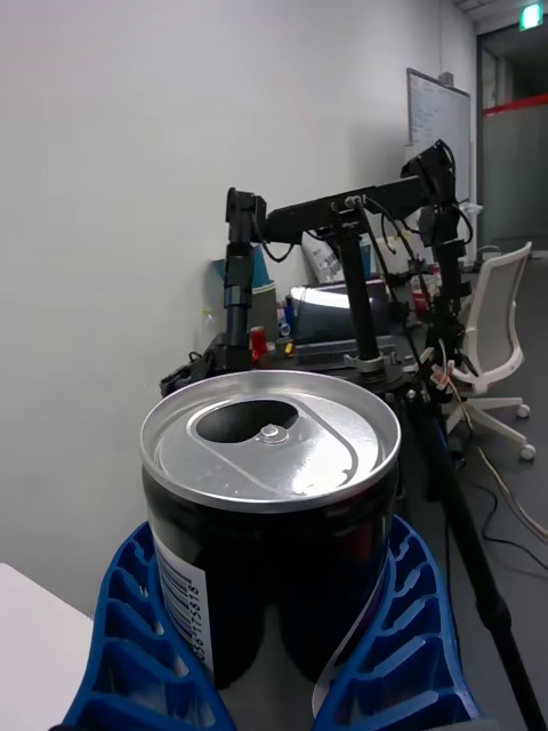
Query: distance from the spot at x=99, y=403 to the spot at x=437, y=7?
Options: 15.6 ft | 32.5 ft
Result: 15.6 ft
Query: distance from the spot at x=21, y=153 to the spot at x=444, y=342?
Options: 7.6 ft | 3.8 ft
Result: 3.8 ft
Query: distance from the spot at x=346, y=346 to the spot at x=513, y=339?
Options: 1.9 ft | 3.6 ft
Result: 3.6 ft
